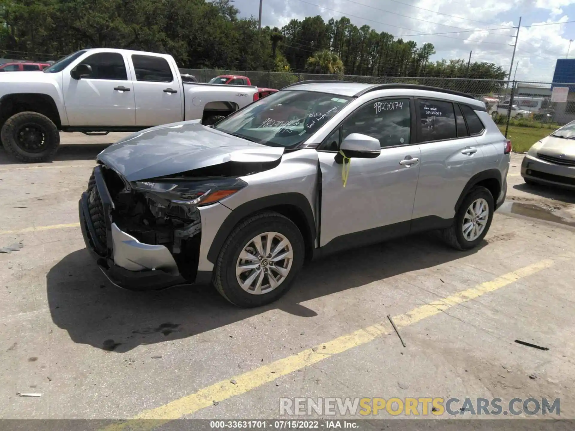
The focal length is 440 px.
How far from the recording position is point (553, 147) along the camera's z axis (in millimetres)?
8469

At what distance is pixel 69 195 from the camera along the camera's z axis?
630 cm

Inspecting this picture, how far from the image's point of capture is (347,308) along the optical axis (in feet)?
12.3

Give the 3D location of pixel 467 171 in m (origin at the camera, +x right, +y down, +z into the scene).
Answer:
(1.94, -0.47, 4.70)

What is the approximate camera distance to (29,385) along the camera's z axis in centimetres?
259

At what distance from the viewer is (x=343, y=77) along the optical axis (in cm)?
2106

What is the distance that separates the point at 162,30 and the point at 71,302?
46.5m

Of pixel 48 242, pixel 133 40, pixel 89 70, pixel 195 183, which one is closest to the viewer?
pixel 195 183

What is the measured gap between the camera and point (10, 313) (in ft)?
10.8

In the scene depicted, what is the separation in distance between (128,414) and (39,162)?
725 centimetres

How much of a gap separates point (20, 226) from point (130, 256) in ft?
9.16

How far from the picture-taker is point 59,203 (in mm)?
5906

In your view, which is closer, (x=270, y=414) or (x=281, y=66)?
(x=270, y=414)

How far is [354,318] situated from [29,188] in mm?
5474

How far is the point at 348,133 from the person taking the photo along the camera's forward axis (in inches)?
151

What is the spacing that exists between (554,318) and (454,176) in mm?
1630

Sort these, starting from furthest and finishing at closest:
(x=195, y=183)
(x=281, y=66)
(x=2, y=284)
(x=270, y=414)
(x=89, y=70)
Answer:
(x=281, y=66) → (x=89, y=70) → (x=2, y=284) → (x=195, y=183) → (x=270, y=414)

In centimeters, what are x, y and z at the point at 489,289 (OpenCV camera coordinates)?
(197, 73, 426)

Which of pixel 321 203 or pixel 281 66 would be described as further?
pixel 281 66

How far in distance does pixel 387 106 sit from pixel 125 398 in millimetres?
3246

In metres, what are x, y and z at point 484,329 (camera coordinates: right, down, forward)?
(1.61, 0.93, 3.55)

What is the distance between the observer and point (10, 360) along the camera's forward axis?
279cm
